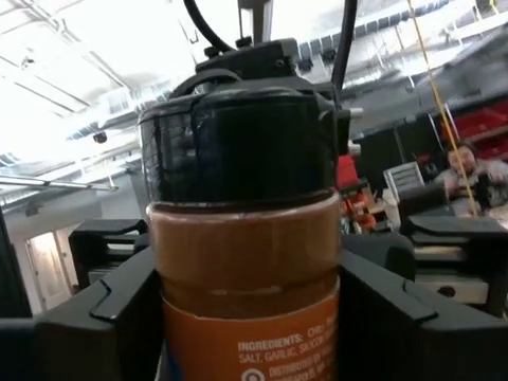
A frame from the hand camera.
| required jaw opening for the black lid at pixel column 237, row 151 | 2.1 cm |
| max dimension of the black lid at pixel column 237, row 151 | 4.1 cm |
